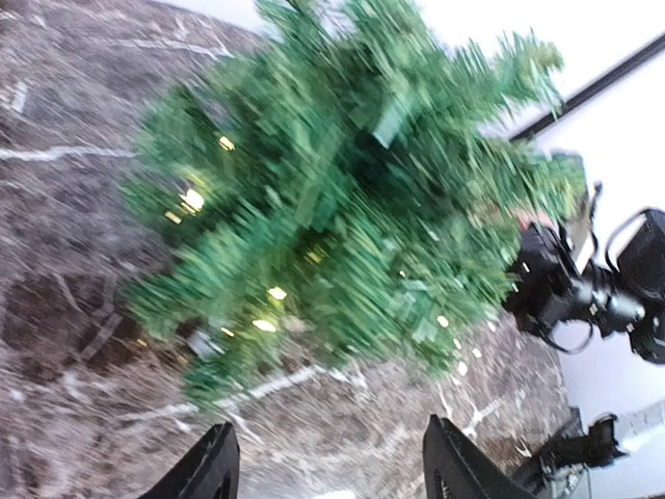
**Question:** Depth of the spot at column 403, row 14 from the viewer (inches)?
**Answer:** 4.9 inches

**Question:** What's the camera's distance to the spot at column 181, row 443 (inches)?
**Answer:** 8.7 inches

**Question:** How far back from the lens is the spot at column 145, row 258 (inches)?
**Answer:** 10.3 inches

